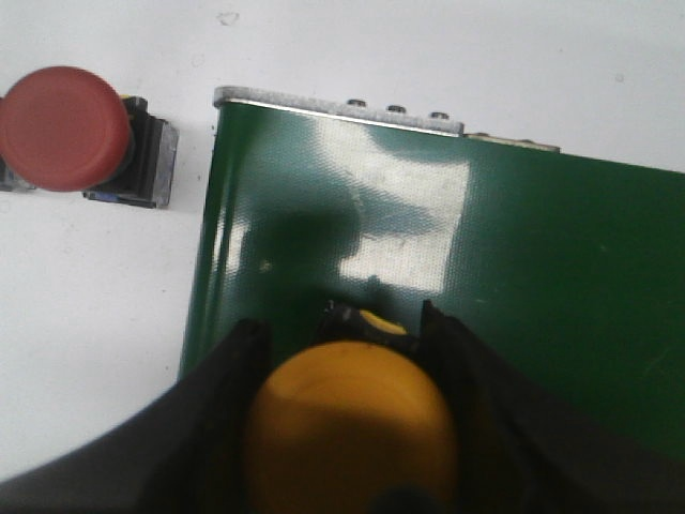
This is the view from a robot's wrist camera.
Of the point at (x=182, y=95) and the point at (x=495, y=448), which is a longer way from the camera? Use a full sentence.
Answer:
Ranking the point at (x=182, y=95) and the point at (x=495, y=448) by depth, the farther comes out as the point at (x=182, y=95).
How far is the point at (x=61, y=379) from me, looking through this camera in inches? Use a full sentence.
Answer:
The distance from the camera to the point at (x=61, y=379) is 9.0 inches.
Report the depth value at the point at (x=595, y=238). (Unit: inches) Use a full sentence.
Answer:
The estimated depth of the point at (x=595, y=238) from the camera is 6.7 inches.
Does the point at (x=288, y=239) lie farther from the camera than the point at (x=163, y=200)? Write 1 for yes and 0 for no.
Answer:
0
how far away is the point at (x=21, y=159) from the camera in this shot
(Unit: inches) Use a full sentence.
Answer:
The point at (x=21, y=159) lies at roughly 6.2 inches from the camera.
